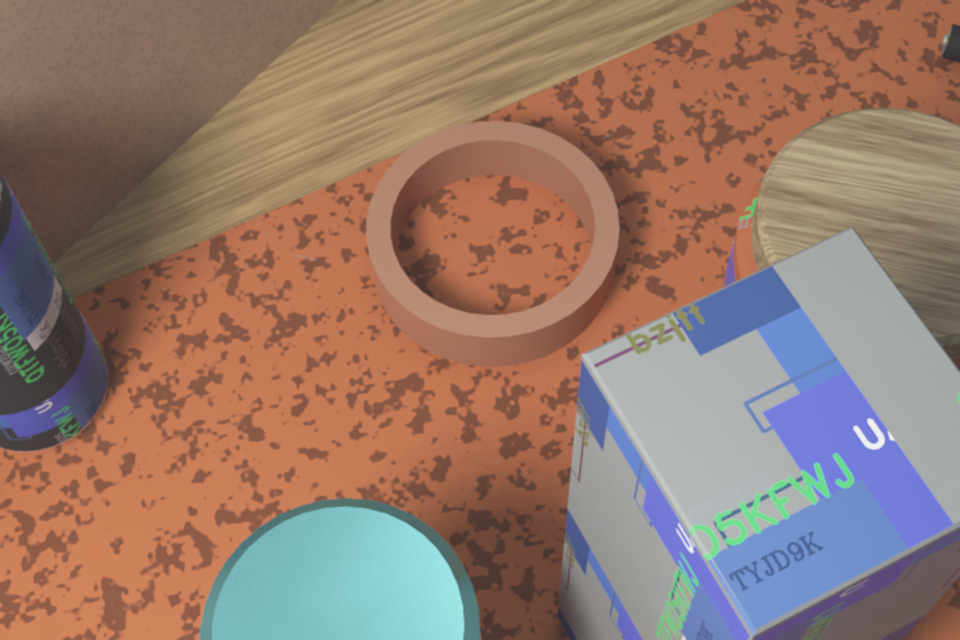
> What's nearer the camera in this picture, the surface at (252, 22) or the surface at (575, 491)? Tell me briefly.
Should be the surface at (575, 491).
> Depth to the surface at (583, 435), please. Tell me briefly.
340 mm from the camera.
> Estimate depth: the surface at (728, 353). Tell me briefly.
Estimated at 308 mm.
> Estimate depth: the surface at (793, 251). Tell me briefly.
Roughly 402 mm from the viewpoint.
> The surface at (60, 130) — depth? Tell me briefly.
512 mm from the camera.
